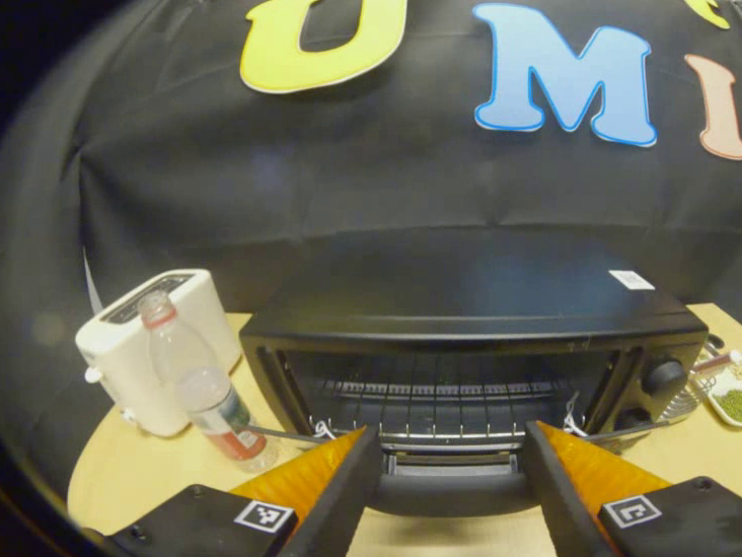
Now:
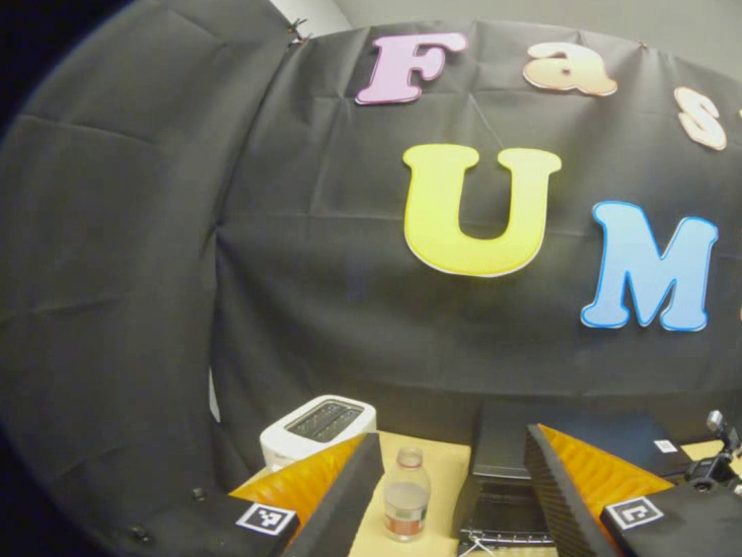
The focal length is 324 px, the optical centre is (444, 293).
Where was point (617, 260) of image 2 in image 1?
[515, 55]
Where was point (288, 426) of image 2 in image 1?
[107, 317]
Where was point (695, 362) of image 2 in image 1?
[652, 187]
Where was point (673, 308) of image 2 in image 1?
[607, 114]
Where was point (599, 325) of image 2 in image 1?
[503, 127]
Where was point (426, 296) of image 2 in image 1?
[263, 129]
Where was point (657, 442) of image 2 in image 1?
[616, 274]
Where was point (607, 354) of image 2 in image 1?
[523, 167]
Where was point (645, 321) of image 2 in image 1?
[569, 124]
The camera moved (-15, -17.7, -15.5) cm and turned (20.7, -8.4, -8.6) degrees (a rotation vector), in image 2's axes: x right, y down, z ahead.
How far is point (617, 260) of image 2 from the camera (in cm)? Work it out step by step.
Match in image 1: (515, 55)
Lens distortion: too large to triangulate
Estimated depth ≈ 64.0 cm
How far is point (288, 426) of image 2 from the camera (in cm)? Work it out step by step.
Match in image 1: (107, 317)
Lens distortion: too large to triangulate
Estimated depth ≈ 43.7 cm
